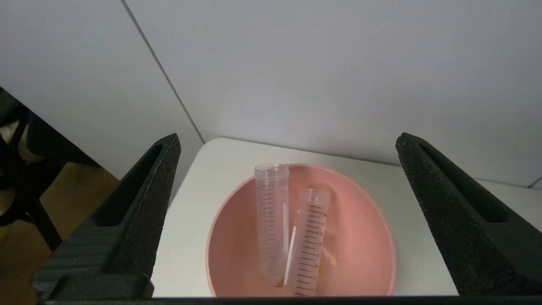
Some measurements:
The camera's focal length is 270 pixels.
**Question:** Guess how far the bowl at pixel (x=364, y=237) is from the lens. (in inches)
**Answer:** Somewhere near 9.6 in.

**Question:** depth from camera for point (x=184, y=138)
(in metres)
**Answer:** It's 0.436 m away.

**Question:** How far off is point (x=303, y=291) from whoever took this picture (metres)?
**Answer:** Depth: 0.239 m.

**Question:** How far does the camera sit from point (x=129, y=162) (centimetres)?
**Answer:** Depth: 62.0 cm.

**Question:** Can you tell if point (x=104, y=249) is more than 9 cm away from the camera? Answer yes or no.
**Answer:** No

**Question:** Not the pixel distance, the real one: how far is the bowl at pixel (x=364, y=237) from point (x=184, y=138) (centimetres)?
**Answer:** It comes to 30.7 cm.

